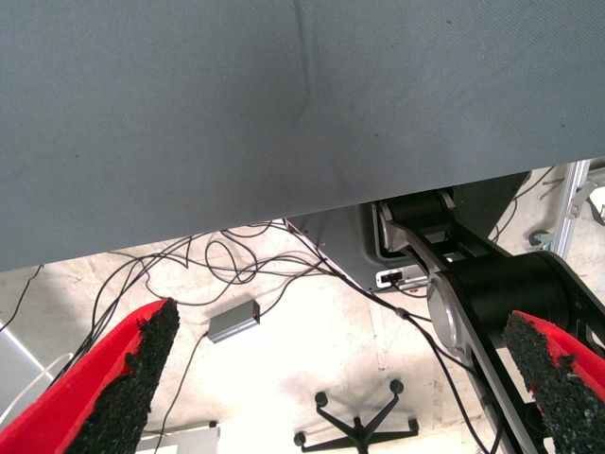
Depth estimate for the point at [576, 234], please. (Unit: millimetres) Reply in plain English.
The point at [576, 234] has a depth from the camera of 1347 millimetres.
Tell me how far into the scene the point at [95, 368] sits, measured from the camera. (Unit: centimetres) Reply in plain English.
The point at [95, 368] is at a depth of 6.8 centimetres.
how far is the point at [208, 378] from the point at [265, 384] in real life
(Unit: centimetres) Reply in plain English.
The real-world distance between the point at [265, 384] and the point at [208, 378] is approximately 26.3 centimetres.
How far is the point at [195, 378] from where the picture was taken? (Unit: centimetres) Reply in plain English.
In this image, the depth of the point at [195, 378] is roughly 166.2 centimetres.
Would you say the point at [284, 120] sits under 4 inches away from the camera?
no
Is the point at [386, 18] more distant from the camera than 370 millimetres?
no
